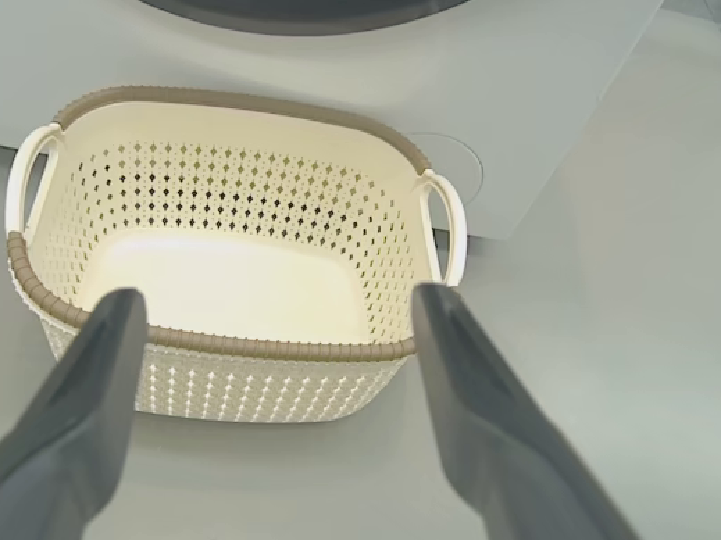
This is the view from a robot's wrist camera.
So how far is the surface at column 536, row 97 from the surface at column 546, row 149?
approximately 5.5 cm

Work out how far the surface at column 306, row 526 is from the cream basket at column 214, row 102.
approximately 31.4 cm

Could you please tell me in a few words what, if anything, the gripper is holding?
Nothing

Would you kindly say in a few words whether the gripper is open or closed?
It is open

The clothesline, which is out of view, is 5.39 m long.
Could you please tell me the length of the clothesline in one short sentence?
The clothesline is 5.39 m long.

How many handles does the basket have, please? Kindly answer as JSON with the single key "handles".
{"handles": 2}

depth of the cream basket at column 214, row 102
approximately 50.9 cm

